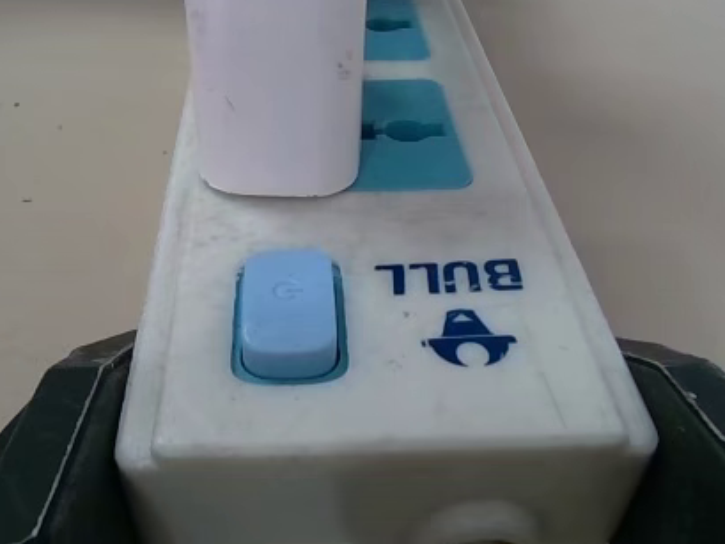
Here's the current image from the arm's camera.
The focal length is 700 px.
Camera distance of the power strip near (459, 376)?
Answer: It's about 75 mm away.
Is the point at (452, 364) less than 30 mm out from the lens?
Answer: No
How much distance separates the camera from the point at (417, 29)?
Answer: I'd estimate 136 mm.
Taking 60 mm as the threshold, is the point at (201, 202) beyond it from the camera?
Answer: Yes
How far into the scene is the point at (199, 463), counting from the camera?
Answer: I'd say 66 mm.
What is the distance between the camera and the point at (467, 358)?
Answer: Roughly 76 mm from the viewpoint.
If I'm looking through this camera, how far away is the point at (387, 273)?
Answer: It's about 86 mm away.
